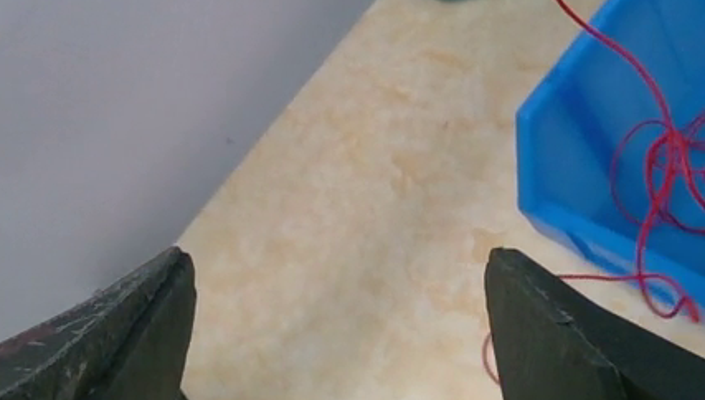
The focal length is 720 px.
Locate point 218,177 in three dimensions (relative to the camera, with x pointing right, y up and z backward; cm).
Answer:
(-14.9, 2.6, -80.1)

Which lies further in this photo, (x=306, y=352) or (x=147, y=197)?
(x=147, y=197)

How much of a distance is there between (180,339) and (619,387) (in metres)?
0.087

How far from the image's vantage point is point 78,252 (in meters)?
0.741

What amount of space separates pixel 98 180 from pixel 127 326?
0.659 metres

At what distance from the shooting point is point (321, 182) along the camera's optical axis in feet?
2.178

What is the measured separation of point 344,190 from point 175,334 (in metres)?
0.507

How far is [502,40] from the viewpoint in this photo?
626 mm

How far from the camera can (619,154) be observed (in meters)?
0.469

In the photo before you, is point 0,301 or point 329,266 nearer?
point 329,266

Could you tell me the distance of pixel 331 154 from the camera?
0.677m

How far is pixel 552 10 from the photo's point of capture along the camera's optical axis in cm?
61.0

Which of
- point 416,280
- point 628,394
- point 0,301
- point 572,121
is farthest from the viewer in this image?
point 0,301

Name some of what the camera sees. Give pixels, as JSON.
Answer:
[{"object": "red cable", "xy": [671, 144]}]

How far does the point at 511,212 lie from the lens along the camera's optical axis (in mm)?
525

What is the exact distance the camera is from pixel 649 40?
445 millimetres

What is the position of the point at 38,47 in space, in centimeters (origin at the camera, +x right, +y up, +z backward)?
(-28.7, 14.0, -64.8)

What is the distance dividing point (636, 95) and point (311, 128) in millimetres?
346
